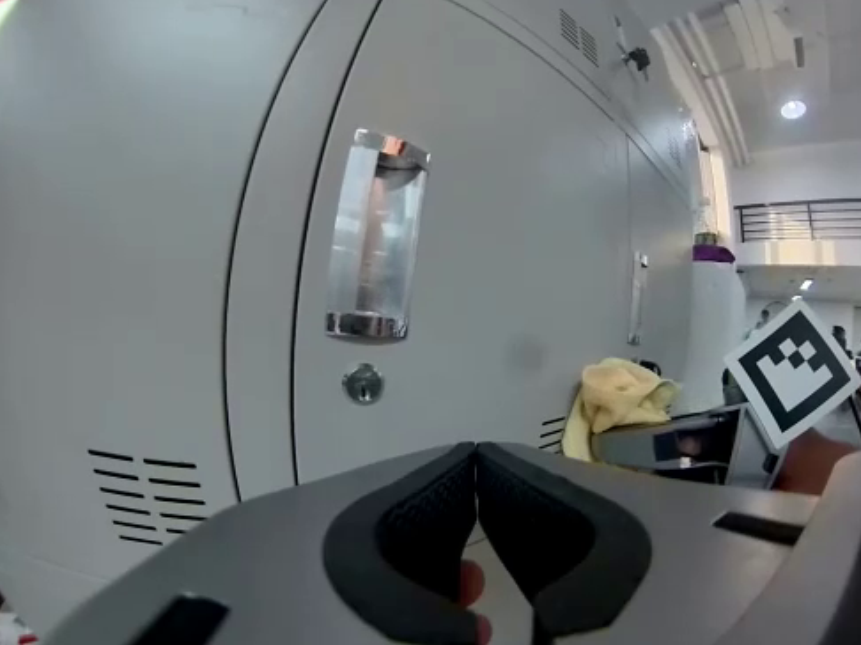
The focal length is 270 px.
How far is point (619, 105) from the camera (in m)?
0.257
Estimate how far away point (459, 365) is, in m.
0.159
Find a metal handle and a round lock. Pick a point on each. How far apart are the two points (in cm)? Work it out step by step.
Metal handle: at (387, 169), depth: about 12.7 cm
Round lock: at (364, 383), depth: about 12.9 cm
Gap across the image: about 11.2 cm
Depth gap = 12.9 - 12.7 = 0.2 cm
Distance = sqrt(gap across the image^2 + depth gap^2) = sqrt(11.2^2 + 0.2^2) = 11.2 cm
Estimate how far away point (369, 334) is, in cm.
12.9
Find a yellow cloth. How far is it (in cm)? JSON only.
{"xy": [619, 387], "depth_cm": 19.4}
